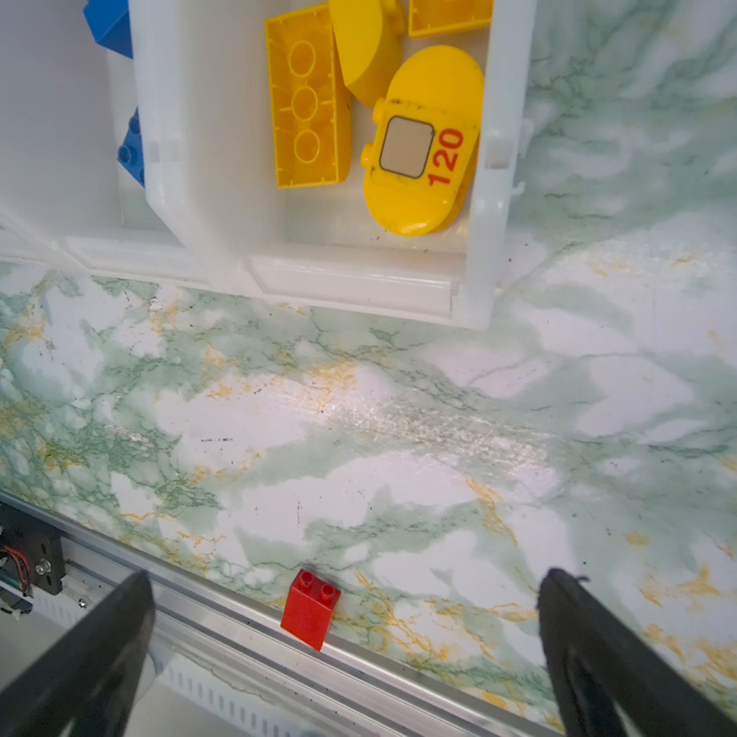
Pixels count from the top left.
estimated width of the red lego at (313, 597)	3.2 cm.
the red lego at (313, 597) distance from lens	26.8 cm.
